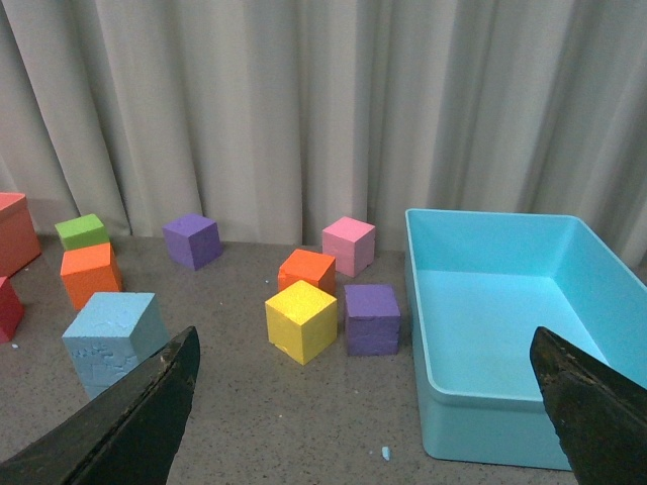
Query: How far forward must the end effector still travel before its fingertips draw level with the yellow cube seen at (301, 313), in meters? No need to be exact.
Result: 0.27 m
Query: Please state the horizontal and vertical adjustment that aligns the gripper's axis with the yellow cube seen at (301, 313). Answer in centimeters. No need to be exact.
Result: Left: 3 cm, down: 21 cm
